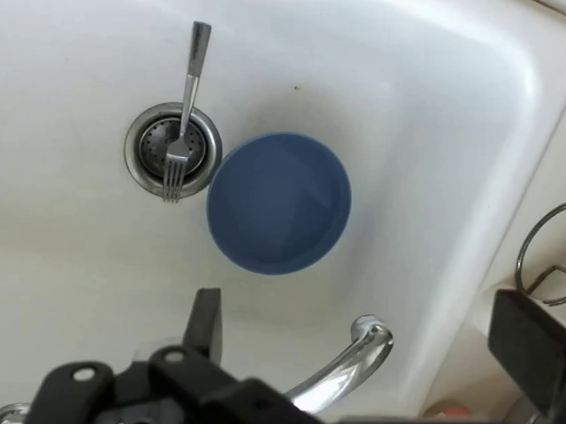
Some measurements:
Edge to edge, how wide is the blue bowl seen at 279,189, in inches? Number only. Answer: 6.7
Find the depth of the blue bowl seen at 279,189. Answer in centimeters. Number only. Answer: 60.0
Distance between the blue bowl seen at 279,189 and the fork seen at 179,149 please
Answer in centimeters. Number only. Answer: 12.7
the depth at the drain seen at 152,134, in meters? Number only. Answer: 0.577
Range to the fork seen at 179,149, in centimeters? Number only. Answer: 59.4
